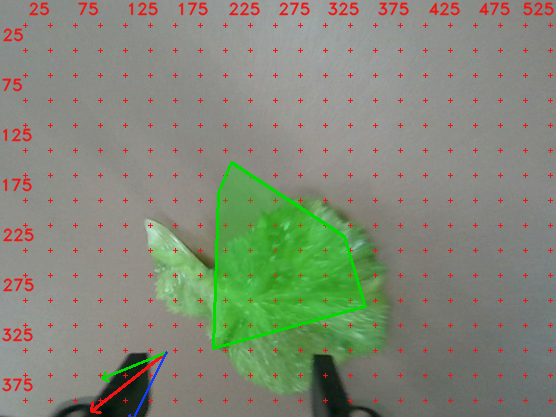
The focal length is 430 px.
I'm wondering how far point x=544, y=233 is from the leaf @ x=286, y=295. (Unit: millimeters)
148 mm
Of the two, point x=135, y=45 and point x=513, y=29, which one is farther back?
point x=135, y=45
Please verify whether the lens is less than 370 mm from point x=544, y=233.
yes
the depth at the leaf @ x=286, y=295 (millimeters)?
269 mm
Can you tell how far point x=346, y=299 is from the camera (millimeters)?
260 mm
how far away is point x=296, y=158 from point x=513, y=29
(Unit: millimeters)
130 mm
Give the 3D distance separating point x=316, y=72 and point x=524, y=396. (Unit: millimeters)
226 mm
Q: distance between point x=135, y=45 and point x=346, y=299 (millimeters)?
210 mm
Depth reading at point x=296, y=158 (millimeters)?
263 mm
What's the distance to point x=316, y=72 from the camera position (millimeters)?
253 mm
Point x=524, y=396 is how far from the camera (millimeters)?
251 mm
